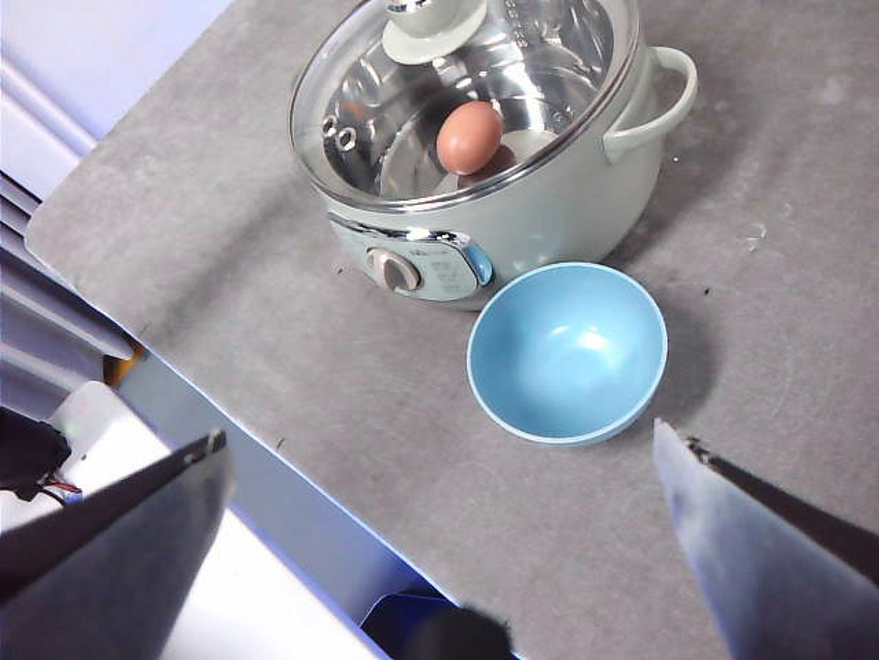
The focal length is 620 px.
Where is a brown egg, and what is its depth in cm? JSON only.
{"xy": [469, 138], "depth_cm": 43.9}
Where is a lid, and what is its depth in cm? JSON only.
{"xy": [544, 61], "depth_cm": 45.1}
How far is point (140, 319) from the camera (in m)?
0.604
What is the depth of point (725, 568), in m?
0.108
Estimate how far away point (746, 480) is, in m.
0.109
